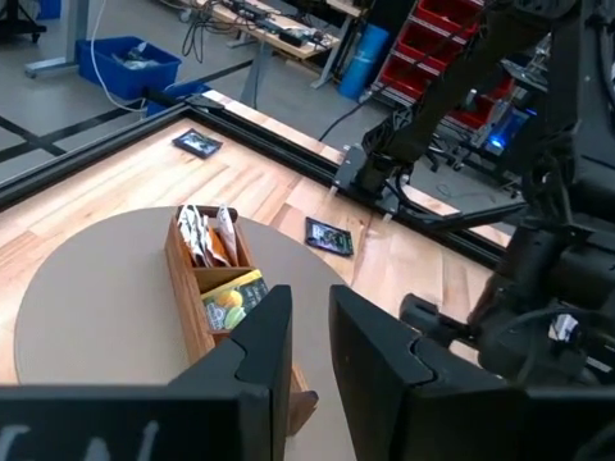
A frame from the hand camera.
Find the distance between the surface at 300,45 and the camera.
Maybe 1872 mm.

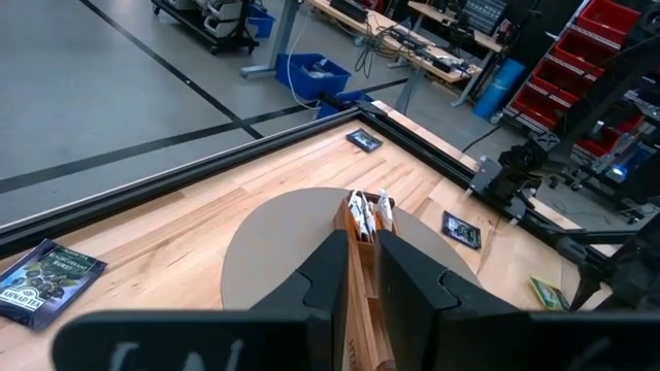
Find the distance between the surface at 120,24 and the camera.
Maybe 2658 mm.

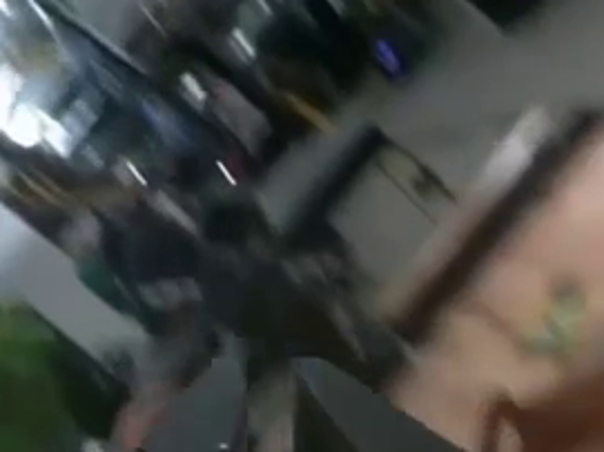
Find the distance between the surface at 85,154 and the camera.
Maybe 3877 mm.

